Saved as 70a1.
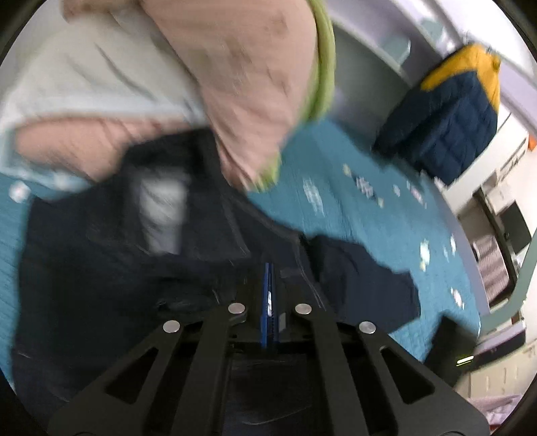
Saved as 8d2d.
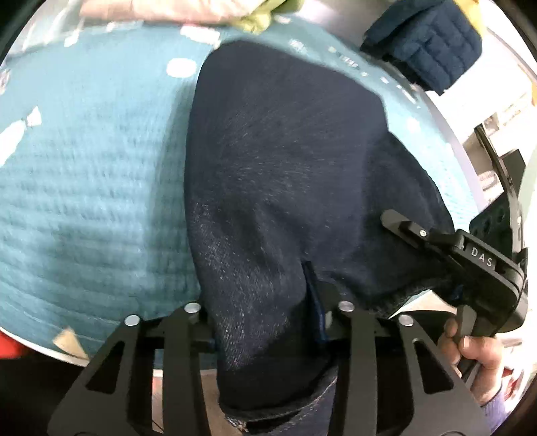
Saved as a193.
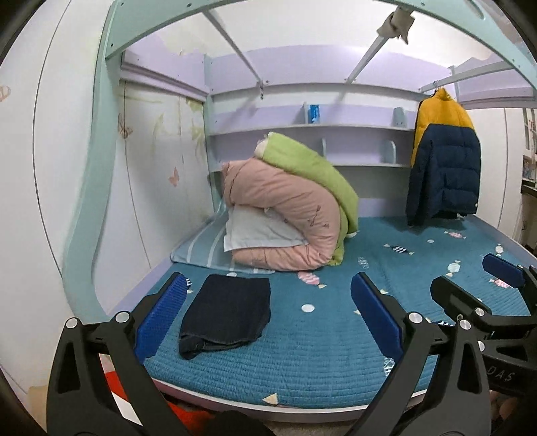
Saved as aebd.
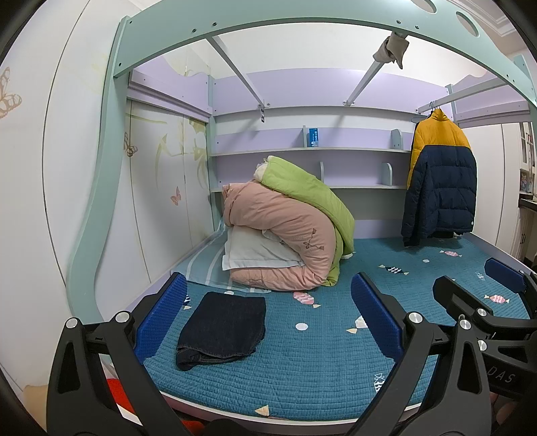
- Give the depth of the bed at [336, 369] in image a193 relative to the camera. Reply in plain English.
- Approximately 39.4 cm.
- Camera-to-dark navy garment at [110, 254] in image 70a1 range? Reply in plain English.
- I'd say 17.3 cm.
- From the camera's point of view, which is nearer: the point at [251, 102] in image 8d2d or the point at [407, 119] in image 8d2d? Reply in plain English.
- It looks like the point at [251, 102] in image 8d2d is nearer.
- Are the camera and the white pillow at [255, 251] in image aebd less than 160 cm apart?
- Yes.
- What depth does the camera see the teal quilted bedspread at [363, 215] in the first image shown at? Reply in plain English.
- That's 44.3 cm.
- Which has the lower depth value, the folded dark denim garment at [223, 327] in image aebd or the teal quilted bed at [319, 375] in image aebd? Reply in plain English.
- Going with the teal quilted bed.
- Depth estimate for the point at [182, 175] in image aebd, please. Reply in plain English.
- Around 103.5 cm.
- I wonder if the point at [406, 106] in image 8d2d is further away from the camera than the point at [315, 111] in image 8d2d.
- Yes.
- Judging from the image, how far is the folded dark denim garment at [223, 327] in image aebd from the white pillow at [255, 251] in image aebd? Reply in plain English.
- They're about 36.6 cm apart.
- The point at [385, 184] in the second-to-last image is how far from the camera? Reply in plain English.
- The camera is 124.5 cm from the point at [385, 184] in the second-to-last image.
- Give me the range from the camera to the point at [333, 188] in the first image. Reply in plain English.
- Maybe 44.8 cm.
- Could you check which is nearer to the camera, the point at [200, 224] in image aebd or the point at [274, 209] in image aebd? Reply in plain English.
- The point at [274, 209] in image aebd is closer.
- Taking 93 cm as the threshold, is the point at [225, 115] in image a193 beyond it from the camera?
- Yes.
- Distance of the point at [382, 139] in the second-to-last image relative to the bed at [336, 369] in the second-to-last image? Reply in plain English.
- 126.0 cm
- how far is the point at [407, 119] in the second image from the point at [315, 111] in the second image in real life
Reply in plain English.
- It comes to 63.4 cm.
